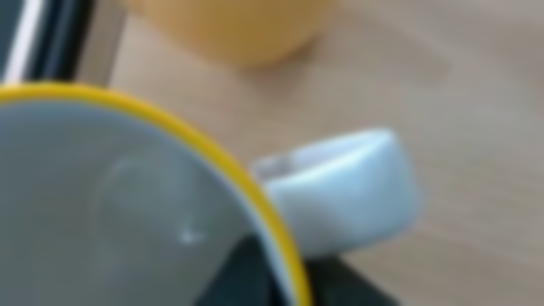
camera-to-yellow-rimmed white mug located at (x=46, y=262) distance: 11.3 cm
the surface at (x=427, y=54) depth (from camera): 20.2 cm
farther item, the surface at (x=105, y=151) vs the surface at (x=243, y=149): the surface at (x=243, y=149)
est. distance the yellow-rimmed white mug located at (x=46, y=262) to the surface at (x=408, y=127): 14.7 cm
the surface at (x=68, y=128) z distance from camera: 9.7 cm
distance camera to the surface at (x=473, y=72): 20.0 cm
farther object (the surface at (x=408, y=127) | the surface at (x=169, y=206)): the surface at (x=408, y=127)
